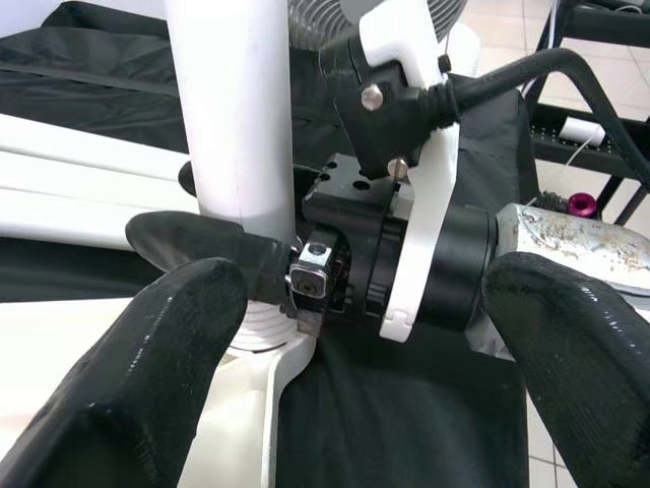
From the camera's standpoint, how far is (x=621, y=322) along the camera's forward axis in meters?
0.064

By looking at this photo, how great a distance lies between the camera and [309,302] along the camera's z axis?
0.483 ft

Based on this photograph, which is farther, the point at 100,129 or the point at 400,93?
the point at 100,129

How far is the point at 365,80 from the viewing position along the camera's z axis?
0.109 meters

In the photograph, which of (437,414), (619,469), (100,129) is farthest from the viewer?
(100,129)

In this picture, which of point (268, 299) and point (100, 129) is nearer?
point (268, 299)

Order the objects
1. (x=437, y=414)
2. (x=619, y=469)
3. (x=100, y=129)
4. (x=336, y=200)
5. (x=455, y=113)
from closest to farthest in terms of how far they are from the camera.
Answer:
(x=619, y=469) → (x=455, y=113) → (x=336, y=200) → (x=437, y=414) → (x=100, y=129)

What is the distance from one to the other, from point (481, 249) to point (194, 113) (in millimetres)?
109

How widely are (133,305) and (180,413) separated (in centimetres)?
2.0

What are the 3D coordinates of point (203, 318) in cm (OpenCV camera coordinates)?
(-2.4, 1.5, 8.0)

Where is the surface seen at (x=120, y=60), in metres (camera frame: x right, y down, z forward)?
(-0.246, -0.214, 0.486)

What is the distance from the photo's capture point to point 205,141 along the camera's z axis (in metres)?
0.144

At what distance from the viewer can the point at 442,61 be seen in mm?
116

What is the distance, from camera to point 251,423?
184mm

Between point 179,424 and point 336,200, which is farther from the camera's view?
point 336,200

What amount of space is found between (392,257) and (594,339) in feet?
0.273

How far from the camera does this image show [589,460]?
6.6 centimetres

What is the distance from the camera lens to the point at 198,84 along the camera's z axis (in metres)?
0.132

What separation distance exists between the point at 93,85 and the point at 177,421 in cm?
48.8

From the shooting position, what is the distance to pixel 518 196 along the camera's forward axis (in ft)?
1.082

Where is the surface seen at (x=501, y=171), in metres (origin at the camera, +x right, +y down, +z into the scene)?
(0.146, -0.059, 0.346)

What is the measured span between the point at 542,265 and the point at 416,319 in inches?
3.06

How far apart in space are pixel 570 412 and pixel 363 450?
5.31 inches
